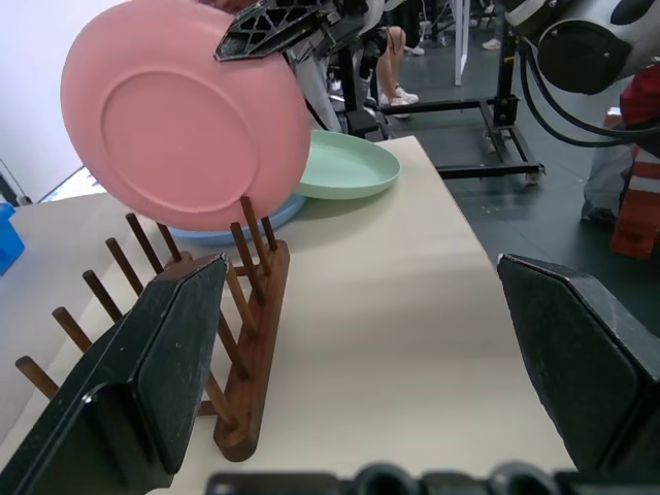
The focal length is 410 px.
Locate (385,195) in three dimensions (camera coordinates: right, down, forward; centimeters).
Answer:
(6.5, -6.4, 48.2)

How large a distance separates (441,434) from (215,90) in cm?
27.6

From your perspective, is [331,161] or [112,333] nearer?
[112,333]

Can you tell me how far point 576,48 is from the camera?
0.952 feet

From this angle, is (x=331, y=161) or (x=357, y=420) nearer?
(x=357, y=420)

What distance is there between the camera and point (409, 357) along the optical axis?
0.290m

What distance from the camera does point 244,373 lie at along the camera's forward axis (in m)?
0.282

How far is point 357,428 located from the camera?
0.830 feet

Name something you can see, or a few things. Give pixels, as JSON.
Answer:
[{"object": "blue plate", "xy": [211, 233]}]

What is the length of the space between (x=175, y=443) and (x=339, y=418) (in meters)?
0.207

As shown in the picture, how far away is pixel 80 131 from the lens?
1.066ft

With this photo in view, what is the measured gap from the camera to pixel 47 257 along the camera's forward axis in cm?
50.0

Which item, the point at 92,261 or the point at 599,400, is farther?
the point at 92,261

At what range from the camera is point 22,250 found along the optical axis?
520mm

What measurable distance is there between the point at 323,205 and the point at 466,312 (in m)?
0.230

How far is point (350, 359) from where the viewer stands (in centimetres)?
29.7

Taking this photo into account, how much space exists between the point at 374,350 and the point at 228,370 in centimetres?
11.1

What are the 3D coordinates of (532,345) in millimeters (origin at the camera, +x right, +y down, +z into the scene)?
(44, 21, 87)
